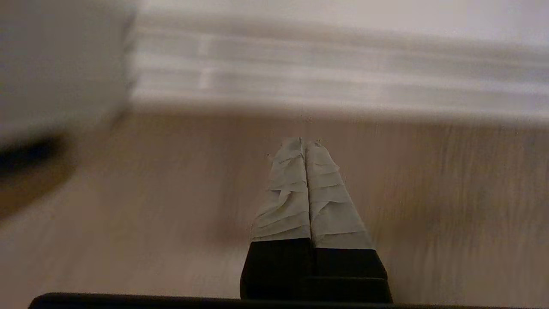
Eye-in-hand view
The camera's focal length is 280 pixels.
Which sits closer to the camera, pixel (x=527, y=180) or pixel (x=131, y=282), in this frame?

pixel (x=131, y=282)

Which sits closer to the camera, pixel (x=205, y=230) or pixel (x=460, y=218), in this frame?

pixel (x=205, y=230)

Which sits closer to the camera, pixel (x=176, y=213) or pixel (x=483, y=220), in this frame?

pixel (x=176, y=213)

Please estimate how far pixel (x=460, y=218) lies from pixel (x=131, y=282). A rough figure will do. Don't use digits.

sixty-four centimetres

